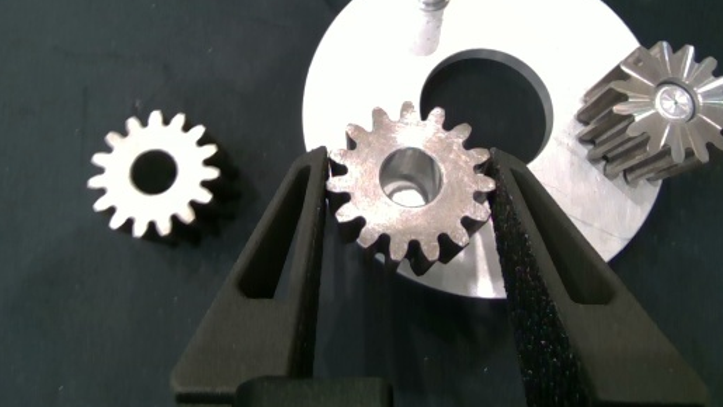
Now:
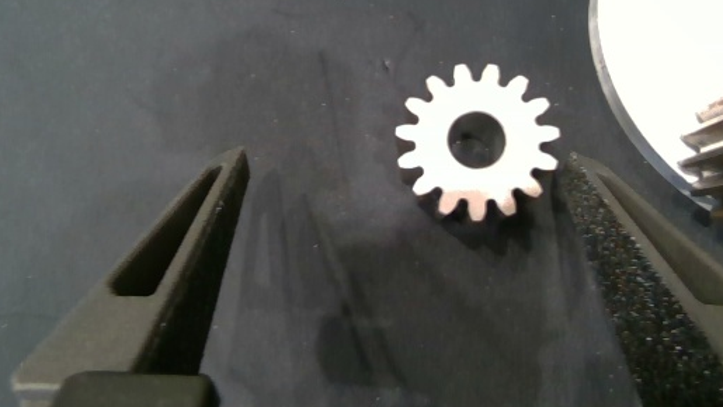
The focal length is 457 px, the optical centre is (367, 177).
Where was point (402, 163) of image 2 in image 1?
[91, 183]
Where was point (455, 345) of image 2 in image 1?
[138, 345]
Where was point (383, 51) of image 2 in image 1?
[137, 93]
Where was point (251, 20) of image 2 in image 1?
[34, 52]
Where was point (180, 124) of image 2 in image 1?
out of view
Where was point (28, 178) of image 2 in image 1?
out of view
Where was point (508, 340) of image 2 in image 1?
[183, 344]
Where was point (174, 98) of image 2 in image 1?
out of view
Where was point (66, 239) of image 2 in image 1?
out of view
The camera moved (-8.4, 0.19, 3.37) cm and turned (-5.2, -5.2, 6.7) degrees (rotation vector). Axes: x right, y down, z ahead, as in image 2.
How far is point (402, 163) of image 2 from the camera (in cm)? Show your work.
Same point in image 1: (91, 183)
Lens distortion: small
With the camera's turn undone = (91, 183) rotated by (5.2, 5.2, -6.7) degrees = (145, 171)
Parallax in x = 145 - 402 = -257 px
Pixels from centre = 145 - 367 = -222 px
Depth = (focal length * move right - pixels from centre * move ahead) / parallax = (457 * (-8.4) - (-222) * 3.37) / (-257) = (-3838.8 - (-748.14)) / (-257) = -3090.66 / (-257) = 12.0 cm
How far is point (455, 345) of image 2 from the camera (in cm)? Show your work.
Same point in image 1: (138, 345)
Lens distortion: small
With the camera's turn undone = (138, 345) rotated by (5.2, 5.2, -6.7) degrees = (211, 315)
Parallax in x = 211 - 455 = -244 px
Pixels from centre = 211 - 367 = -156 px
Depth = (focal length * move right - pixels from centre * move ahead) / parallax = (457 * (-8.4) - (-156) * 3.37) / (-244) = (-3838.8 - (-525.72)) / (-244) = -3313.08 / (-244) = 13.6 cm
